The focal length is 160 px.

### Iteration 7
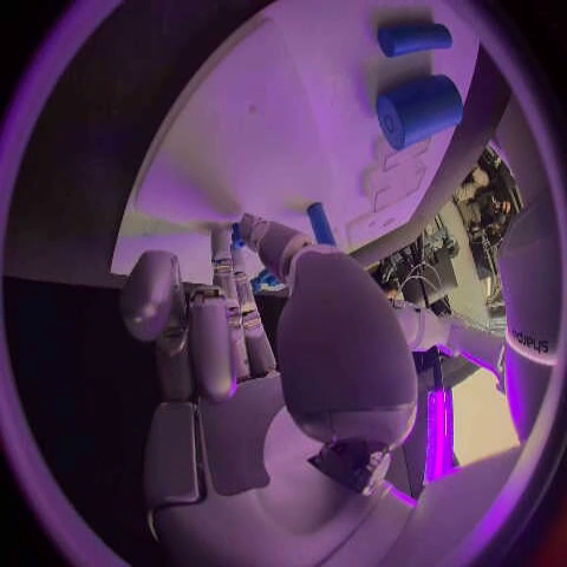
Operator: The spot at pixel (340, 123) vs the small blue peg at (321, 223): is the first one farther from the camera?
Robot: Nope
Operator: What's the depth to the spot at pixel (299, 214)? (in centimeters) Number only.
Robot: 16.1
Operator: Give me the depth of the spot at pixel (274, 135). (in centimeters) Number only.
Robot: 8.1

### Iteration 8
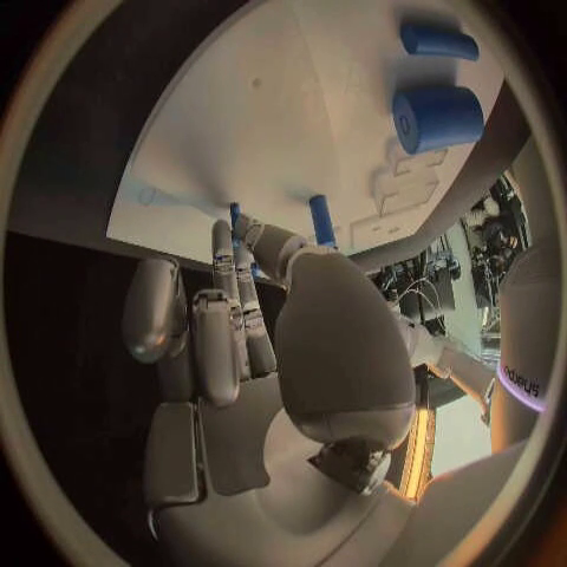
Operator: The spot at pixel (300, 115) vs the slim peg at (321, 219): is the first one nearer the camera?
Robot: Yep
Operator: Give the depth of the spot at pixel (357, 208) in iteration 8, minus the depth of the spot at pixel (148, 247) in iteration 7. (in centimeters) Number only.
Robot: 5.3
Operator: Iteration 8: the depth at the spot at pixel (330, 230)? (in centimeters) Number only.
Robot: 12.6
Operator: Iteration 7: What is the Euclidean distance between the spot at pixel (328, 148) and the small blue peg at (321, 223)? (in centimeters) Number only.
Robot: 5.2
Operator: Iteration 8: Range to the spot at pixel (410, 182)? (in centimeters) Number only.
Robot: 11.4
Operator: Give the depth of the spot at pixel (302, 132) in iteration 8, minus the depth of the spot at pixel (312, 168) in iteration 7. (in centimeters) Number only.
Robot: -2.9
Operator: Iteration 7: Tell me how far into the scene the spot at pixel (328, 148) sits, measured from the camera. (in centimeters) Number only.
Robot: 9.8
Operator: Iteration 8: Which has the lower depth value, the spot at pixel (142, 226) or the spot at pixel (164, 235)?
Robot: spot at pixel (142, 226)
